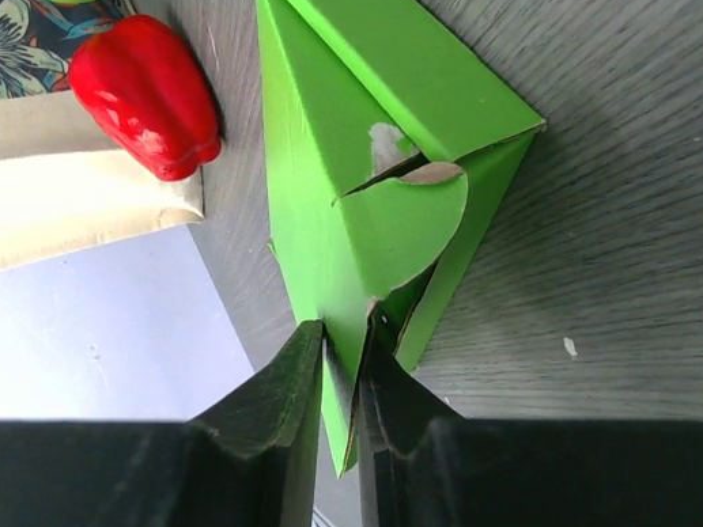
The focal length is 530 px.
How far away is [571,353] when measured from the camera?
0.13 m

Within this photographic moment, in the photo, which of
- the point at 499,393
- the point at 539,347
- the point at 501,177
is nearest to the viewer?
the point at 501,177

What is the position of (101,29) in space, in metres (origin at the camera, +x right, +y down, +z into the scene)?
(-0.187, -0.175, 0.396)

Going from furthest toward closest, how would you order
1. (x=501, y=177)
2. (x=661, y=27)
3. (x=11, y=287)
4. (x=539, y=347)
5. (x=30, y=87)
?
(x=11, y=287), (x=30, y=87), (x=539, y=347), (x=501, y=177), (x=661, y=27)

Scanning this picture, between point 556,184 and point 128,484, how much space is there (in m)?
0.10

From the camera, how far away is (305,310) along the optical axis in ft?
0.54

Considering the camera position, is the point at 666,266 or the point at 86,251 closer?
the point at 666,266

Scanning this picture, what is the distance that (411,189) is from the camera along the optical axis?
9.3 cm

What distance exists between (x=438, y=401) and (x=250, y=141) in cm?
22.7

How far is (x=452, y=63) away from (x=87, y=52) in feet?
0.87

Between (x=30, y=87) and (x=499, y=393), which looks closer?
(x=499, y=393)

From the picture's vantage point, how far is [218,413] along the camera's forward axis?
8.4 centimetres

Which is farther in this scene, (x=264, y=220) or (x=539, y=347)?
(x=264, y=220)

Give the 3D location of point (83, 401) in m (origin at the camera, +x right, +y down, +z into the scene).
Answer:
(-0.337, 0.174, 0.659)

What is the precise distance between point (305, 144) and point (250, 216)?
0.824ft

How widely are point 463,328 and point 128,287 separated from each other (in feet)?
2.05

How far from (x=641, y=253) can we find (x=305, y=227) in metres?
0.07

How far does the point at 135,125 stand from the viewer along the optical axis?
0.977 feet

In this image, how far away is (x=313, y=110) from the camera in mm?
106

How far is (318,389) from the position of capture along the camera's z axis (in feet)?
0.40

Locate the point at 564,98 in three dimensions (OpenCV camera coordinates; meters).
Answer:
(0.040, -0.031, 0.100)

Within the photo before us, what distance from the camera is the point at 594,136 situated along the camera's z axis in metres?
0.10

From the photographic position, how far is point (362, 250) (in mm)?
92
